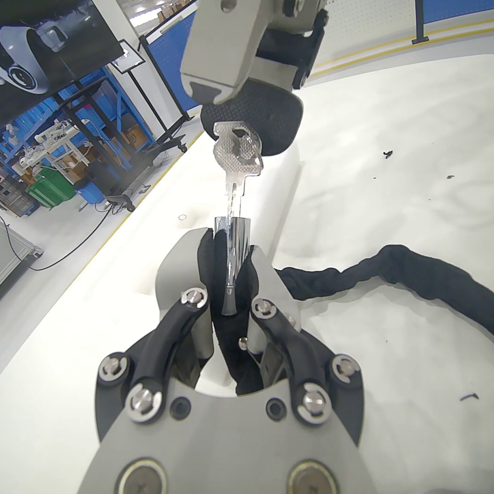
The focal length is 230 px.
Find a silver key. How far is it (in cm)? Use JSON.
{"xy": [238, 156], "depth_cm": 11.3}
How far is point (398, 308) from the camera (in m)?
0.16
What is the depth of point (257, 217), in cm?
21.7
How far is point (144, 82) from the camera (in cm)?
292.0
